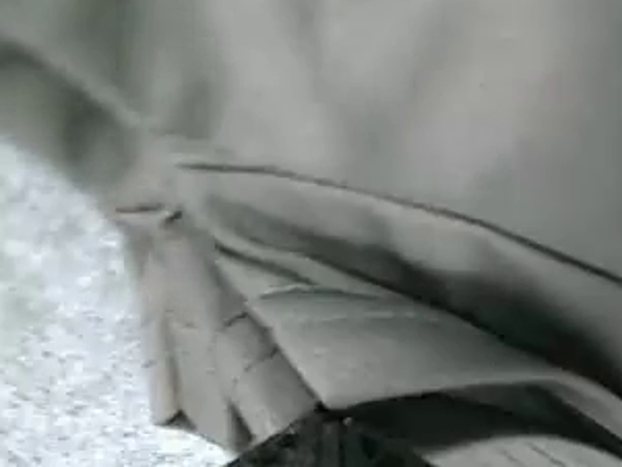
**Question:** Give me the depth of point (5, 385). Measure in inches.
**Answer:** about 7.4 in

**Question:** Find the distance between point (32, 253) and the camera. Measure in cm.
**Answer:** about 16.8 cm

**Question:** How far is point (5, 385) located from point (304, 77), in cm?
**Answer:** about 9.6 cm

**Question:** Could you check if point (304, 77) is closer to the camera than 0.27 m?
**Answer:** yes

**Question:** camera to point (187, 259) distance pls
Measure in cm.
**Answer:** about 15.3 cm

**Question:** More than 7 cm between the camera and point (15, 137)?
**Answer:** yes

